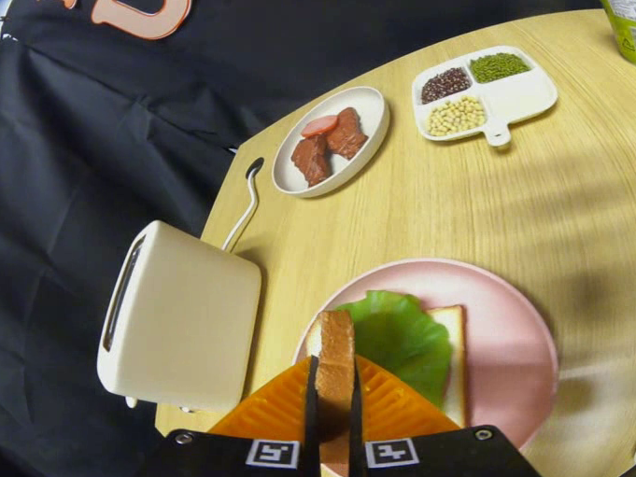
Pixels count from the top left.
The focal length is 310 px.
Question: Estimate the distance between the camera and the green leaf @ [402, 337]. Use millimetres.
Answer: Roughly 189 mm

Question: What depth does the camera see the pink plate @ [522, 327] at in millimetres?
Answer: Roughly 144 mm

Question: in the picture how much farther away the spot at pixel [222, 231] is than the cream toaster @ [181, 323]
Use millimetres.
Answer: Roughly 288 mm

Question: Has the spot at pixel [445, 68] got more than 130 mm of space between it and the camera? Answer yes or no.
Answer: Yes

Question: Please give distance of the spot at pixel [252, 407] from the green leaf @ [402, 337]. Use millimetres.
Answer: Roughly 125 mm

